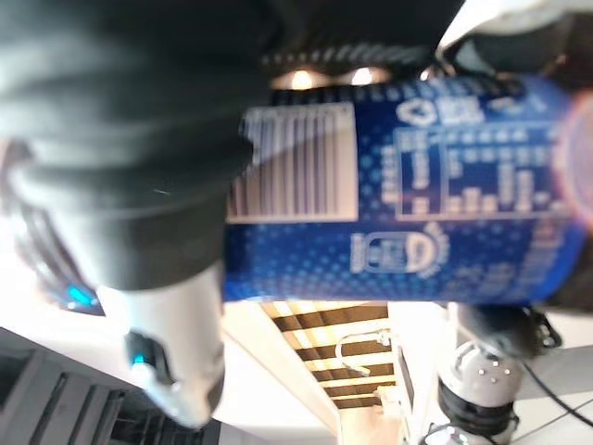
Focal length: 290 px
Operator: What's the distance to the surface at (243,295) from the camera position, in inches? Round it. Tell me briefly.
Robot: The range from the camera to the surface at (243,295) is 4 in.
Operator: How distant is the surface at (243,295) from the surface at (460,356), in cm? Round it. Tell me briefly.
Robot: Straight-line distance, the surface at (460,356) to the surface at (243,295): 24 cm.
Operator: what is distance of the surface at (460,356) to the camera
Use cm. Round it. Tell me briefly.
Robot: The depth of the surface at (460,356) is 25 cm.
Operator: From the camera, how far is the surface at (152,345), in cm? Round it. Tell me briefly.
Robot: The distance between the lens and the surface at (152,345) is 8 cm.
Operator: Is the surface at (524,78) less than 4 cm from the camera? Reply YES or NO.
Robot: NO
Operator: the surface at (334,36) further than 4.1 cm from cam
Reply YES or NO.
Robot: YES
